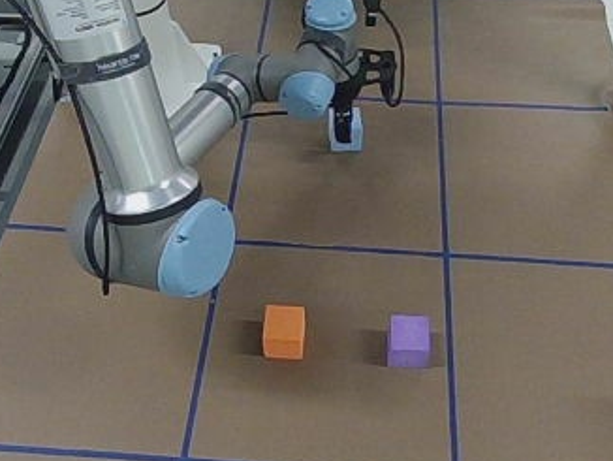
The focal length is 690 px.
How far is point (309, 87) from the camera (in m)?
1.03
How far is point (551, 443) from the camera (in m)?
1.03
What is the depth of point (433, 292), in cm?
118.8
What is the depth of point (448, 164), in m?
1.36
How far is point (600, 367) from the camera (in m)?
1.10
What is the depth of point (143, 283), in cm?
80.9
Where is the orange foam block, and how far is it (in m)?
(284, 328), 1.071 m
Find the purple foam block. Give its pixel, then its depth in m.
(410, 333), 1.071 m
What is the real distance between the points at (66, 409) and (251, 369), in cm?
28.6
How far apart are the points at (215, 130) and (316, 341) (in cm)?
37.0
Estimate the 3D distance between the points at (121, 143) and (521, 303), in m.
0.74
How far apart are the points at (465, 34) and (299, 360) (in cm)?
90.8
